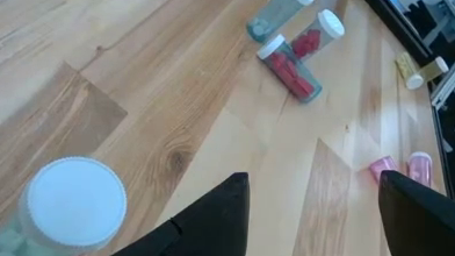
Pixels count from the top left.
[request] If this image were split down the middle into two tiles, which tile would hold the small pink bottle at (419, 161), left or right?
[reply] right
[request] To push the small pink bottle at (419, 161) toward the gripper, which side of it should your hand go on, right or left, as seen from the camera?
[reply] right
